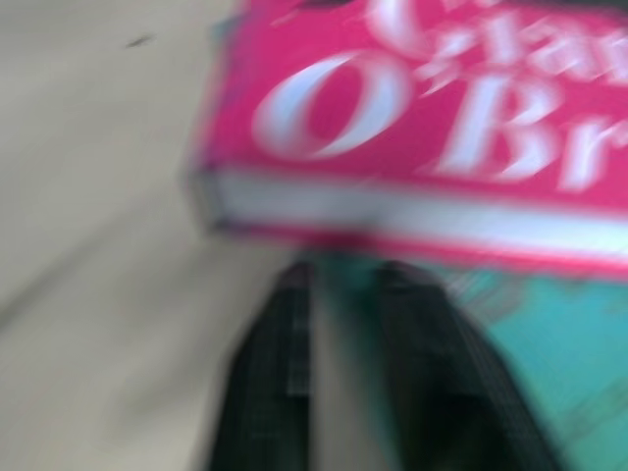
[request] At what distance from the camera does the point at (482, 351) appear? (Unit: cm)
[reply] Maybe 6.6cm.
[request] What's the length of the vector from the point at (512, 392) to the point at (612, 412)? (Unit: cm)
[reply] That's roughly 5.3cm.
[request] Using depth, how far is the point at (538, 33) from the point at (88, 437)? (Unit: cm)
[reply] My estimate is 18.0cm.
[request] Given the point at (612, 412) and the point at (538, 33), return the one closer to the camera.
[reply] The point at (612, 412) is closest.
